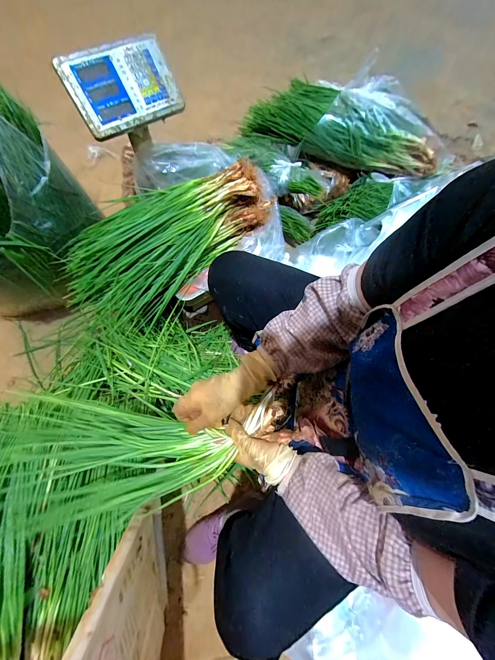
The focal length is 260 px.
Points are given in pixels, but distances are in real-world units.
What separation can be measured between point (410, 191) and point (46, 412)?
128.5 centimetres

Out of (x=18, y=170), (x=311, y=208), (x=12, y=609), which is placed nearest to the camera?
(x=12, y=609)

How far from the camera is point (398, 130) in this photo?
825 millimetres

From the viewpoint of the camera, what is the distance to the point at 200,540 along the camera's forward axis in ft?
2.050

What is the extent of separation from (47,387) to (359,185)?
48.86 inches

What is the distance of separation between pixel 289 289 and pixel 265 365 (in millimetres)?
199

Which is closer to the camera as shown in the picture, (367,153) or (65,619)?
(65,619)

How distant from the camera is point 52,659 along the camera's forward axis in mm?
454

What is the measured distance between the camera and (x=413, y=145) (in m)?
0.848

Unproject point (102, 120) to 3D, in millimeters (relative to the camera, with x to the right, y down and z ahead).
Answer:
(-335, -484, 598)

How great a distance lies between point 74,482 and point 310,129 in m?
1.196

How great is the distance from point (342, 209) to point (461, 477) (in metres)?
0.871

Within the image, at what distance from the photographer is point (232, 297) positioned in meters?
0.516

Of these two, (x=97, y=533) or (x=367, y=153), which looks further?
(x=367, y=153)

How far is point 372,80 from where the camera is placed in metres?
0.809

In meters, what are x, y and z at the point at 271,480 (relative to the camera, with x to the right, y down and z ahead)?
(0.036, 0.224, 0.383)

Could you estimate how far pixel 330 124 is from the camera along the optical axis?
0.859m

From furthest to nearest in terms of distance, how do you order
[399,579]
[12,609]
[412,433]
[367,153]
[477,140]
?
[477,140]
[367,153]
[12,609]
[399,579]
[412,433]

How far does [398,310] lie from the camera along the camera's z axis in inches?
10.18

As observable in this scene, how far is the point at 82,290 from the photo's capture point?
681mm

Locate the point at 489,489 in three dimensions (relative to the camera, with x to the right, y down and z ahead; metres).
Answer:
(0.175, 0.115, 0.187)

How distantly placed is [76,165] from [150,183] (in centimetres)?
78.3

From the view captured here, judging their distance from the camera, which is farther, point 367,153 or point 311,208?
point 311,208
